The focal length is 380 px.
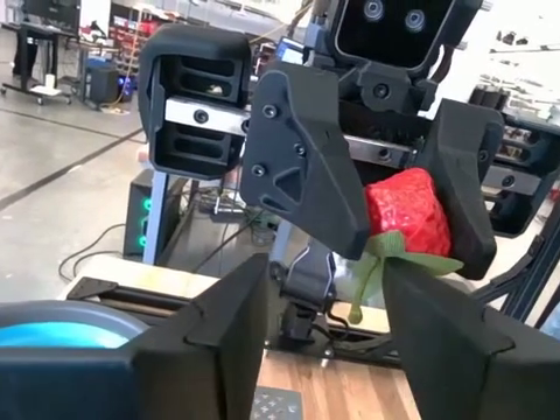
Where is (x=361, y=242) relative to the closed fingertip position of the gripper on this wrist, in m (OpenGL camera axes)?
(0.007, 0.011, 0.009)

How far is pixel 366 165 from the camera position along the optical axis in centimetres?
17.6

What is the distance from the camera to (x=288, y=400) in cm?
38.1

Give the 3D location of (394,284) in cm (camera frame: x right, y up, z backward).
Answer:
(2.9, -1.9, -9.4)

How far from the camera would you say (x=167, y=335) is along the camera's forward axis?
0.063m

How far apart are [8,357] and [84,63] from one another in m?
5.968

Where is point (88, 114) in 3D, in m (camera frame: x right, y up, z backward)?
(-2.547, 1.264, -5.102)

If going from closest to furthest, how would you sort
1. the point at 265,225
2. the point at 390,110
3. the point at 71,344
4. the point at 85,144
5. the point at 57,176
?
the point at 390,110
the point at 71,344
the point at 265,225
the point at 57,176
the point at 85,144

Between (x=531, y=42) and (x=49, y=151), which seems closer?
(x=49, y=151)

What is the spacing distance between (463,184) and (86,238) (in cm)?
265.6

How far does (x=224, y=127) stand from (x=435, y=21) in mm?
103

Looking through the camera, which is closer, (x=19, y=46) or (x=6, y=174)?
(x=6, y=174)

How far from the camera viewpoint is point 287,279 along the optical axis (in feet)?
2.007

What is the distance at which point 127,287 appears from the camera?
67.6 centimetres

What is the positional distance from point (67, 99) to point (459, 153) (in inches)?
242.76

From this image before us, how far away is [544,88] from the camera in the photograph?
4.609 meters

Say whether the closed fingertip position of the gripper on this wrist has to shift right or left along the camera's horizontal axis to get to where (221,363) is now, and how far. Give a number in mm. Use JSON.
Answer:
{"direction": "left", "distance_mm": 23}

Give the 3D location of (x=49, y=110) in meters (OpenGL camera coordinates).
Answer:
(-2.920, 1.266, -4.878)

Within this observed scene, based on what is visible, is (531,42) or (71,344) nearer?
(71,344)

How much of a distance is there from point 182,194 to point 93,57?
3.798m

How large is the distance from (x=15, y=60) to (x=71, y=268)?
425.8 cm

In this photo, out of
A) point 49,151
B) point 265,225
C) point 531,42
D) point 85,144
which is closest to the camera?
point 265,225

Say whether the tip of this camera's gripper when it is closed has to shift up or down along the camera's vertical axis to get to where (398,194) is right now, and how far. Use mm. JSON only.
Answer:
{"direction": "up", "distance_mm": 25}

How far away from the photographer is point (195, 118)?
16.2 centimetres

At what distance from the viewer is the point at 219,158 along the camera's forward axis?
18.3cm

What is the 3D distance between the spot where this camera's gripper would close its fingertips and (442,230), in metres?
0.038

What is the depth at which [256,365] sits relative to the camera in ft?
0.286
